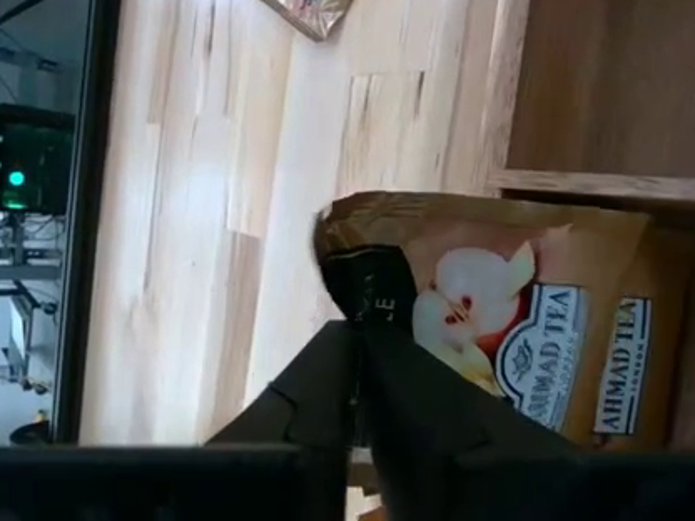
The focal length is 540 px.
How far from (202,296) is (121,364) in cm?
13.3

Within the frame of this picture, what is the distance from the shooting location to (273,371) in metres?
0.26

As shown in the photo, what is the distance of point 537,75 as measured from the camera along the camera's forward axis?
13.0cm

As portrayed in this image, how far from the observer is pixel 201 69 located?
315 millimetres

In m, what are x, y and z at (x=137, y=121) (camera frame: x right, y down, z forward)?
(-0.151, -0.101, 0.378)

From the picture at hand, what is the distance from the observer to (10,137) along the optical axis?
1.97 m

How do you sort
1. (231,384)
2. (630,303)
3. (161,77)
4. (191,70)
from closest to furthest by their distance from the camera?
(630,303) → (231,384) → (191,70) → (161,77)

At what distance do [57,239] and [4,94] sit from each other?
0.65 meters

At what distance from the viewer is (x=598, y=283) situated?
0.392 ft

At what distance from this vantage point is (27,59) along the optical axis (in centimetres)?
229.7

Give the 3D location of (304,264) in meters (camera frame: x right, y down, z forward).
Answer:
(-0.020, 0.002, 0.246)

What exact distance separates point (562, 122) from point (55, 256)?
2530 millimetres

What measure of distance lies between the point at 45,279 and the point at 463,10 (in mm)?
2450

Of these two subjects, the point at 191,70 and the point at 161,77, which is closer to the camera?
the point at 191,70

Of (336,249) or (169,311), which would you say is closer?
(336,249)

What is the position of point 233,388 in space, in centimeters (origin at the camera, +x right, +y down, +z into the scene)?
(-6.1, 6.8, 28.7)

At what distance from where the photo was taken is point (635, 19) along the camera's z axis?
0.467 ft

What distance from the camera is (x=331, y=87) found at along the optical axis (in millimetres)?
234

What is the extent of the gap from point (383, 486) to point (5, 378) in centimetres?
281.8

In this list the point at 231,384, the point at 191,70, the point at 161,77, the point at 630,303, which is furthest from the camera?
the point at 161,77

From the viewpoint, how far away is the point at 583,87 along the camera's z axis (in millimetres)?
144

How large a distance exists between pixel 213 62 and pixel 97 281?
220 mm

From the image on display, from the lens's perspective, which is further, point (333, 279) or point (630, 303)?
point (630, 303)
